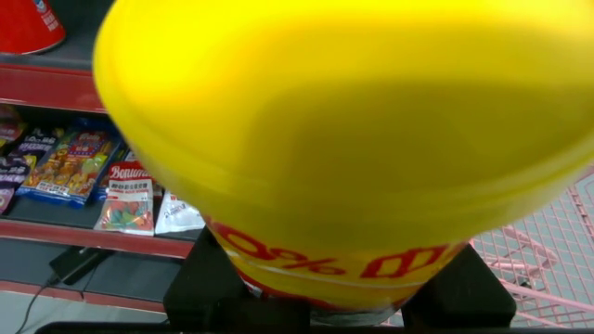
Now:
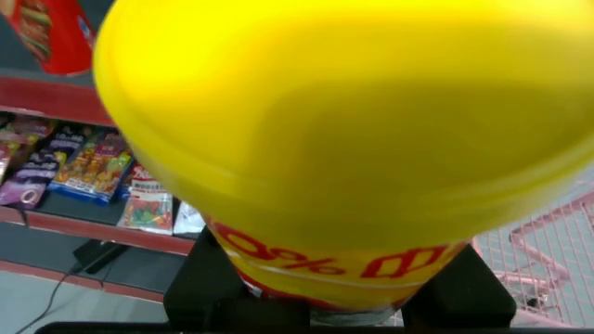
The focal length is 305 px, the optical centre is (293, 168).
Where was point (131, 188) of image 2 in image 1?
[108, 189]
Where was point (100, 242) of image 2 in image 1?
[79, 250]
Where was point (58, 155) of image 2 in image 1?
[27, 158]
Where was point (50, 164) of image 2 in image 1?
[19, 168]
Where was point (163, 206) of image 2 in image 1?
[143, 206]
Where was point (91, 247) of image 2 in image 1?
[69, 256]
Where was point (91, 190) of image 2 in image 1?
[64, 193]
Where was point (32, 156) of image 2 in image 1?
[0, 160]
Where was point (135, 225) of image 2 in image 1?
[114, 228]
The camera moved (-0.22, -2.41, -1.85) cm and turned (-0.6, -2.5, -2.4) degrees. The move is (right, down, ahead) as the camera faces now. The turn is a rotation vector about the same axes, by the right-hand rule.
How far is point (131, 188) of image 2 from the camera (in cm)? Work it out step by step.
Match in image 1: (108, 189)
Lens distortion: small
With the camera's turn undone = (108, 189) rotated by (0.6, 2.5, 2.4) degrees = (125, 178)
Parallax in y = 178 - 188 = -10 px
Pixels from centre = 178 - 168 = 10 px
Depth = (focal length * move down - pixels from centre * move ahead) / parallax = (305 * (-2.41) - 10 * (-1.85)) / (-10) = (-735.05 - (-18.5)) / (-10) = -716.55 / (-10) = 71.7 cm
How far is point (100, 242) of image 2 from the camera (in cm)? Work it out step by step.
Match in image 1: (79, 250)
Lens distortion: small
With the camera's turn undone = (79, 250) rotated by (0.6, 2.5, 2.4) degrees = (96, 236)
Parallax in y = 236 - 242 = -6 px, too small to triangulate
Depth by eye ≈ 103.9 cm
